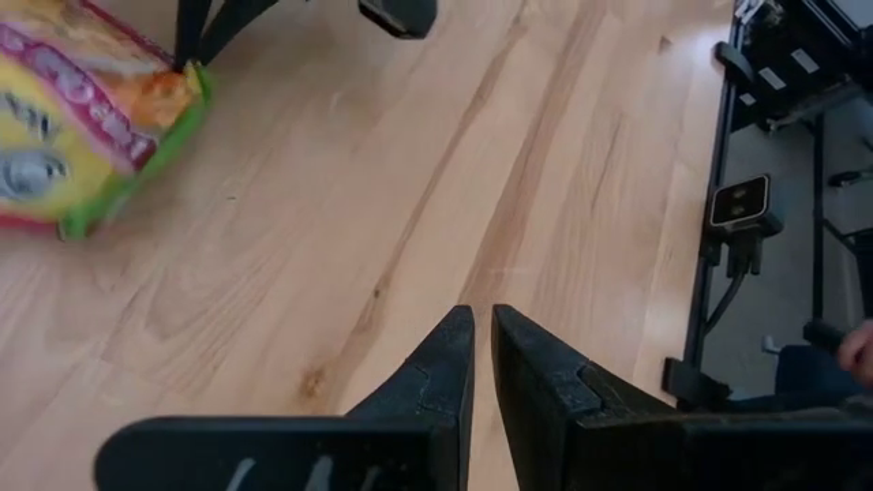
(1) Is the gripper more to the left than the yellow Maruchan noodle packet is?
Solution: nope
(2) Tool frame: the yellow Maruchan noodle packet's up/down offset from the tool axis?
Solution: up 4.8 cm
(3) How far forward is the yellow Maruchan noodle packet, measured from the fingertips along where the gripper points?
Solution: 8.6 cm
